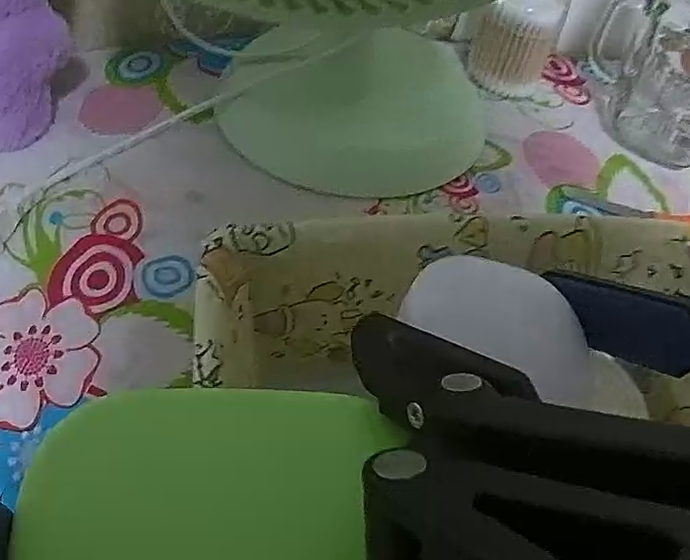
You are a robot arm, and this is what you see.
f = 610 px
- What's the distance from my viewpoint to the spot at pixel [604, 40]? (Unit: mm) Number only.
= 397
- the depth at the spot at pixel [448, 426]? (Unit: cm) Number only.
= 9
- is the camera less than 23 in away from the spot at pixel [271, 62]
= Yes
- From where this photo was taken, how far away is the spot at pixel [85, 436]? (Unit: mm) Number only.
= 104
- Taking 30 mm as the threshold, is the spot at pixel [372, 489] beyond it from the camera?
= Yes
